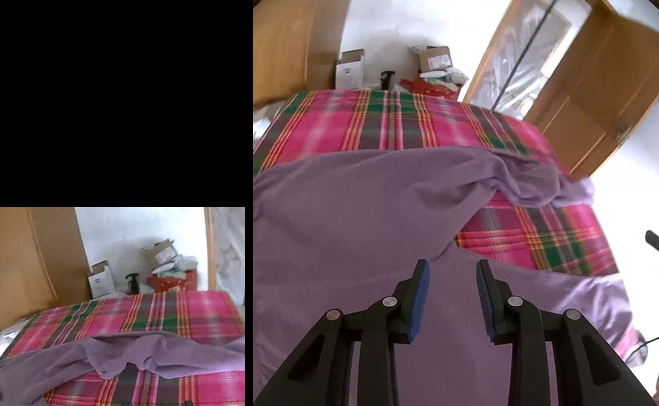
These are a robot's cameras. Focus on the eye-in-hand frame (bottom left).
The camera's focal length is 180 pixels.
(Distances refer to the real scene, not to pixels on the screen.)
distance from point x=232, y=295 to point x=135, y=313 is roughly 60.1 inches
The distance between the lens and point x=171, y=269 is 47.0 inches.
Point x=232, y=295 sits 63.9 inches from the camera.
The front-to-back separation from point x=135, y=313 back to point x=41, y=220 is 17.4 inches.
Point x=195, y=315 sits 17.6 inches from the camera.
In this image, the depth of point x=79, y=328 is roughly 21.0 inches.
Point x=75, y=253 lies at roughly 53.7 inches from the camera.
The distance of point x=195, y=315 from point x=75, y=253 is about 45.6 inches.
